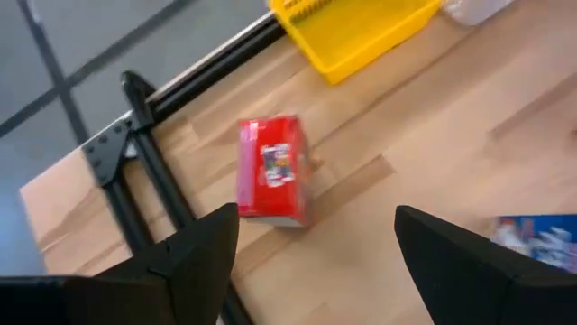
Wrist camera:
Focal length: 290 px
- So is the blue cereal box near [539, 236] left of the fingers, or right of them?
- Right.
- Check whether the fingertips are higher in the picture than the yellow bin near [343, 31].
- No.
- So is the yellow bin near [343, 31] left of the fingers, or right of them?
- Right.
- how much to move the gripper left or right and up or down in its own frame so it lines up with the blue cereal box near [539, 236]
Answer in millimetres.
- Right by 160 mm / down by 58 mm.
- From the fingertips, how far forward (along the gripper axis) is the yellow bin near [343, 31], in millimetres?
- About 273 mm.
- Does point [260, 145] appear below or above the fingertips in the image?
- Above.
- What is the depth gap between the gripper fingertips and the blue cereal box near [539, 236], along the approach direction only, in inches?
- About 2.9 in.
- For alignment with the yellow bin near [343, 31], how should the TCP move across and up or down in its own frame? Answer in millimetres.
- Right by 50 mm / up by 86 mm.
